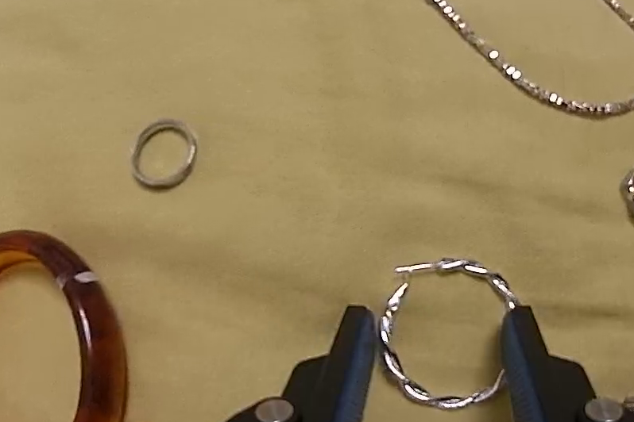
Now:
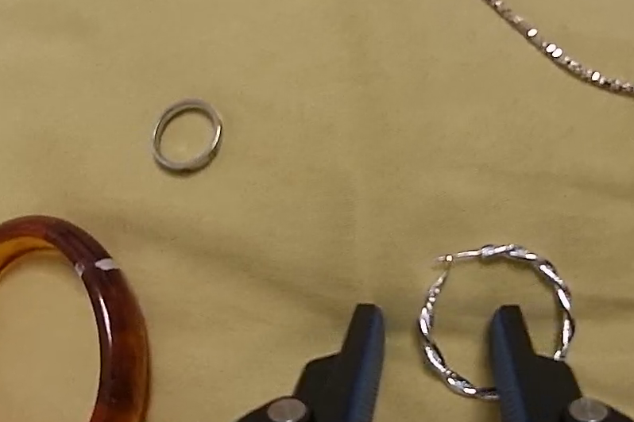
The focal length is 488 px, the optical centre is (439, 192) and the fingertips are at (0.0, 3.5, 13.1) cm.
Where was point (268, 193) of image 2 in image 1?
[243, 207]
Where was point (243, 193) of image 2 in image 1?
[218, 207]
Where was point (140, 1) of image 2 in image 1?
[121, 17]
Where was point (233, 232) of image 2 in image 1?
[209, 244]
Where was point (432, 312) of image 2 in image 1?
[393, 321]
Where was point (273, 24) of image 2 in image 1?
[249, 43]
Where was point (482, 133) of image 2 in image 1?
[448, 150]
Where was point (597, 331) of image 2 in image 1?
[565, 338]
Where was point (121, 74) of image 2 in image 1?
[103, 90]
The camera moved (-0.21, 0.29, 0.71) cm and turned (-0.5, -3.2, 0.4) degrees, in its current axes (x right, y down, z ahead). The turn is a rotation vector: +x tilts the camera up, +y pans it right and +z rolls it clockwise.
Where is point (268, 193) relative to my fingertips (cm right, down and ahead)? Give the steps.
In image 1: (243, 207)
Lens distortion: small
With the camera's turn undone = (243, 207) rotated by (0.5, 3.2, -0.4) degrees = (274, 204)
Shift in y = 204 - 193 = 11 px
Pixels from centre = 204 - 192 = 12 px
Depth = (focal length * move down - pixels from centre * move ahead) / shift = (488 * 0.29 - 12 * 0.71) / 11 = (141.52 - 8.52) / 11 = 133 / 11 = 12.1 cm
Right of the camera: about -4.4 cm
Down from the camera: about 0.0 cm
Offset = (right, down, depth) - fingertips = (-4.4, 0.0, 12.1) - (0.0, 3.5, 13.1) = (-4.4, -3.5, -1.0) cm
Would the fingertips close on that exact spot? no
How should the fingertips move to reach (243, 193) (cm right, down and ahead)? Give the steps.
In image 1: (218, 207)
Lens distortion: large, but it has little effect on this depth
With the camera's turn undone = (218, 207) rotated by (0.5, 3.2, -0.4) degrees = (250, 204)
Shift in y = 204 - 193 = 11 px
Pixels from centre = 204 - 192 = 12 px
Depth = (focal length * move down - pixels from centre * move ahead) / shift = (488 * 0.29 - 12 * 0.71) / 11 = (141.52 - 8.52) / 11 = 133 / 11 = 12.1 cm
Right of the camera: about -5.1 cm
Down from the camera: about 0.0 cm
Offset = (right, down, depth) - fingertips = (-5.1, 0.0, 12.1) - (0.0, 3.5, 13.1) = (-5.1, -3.5, -1.0) cm
Would the fingertips close on that exact spot? no
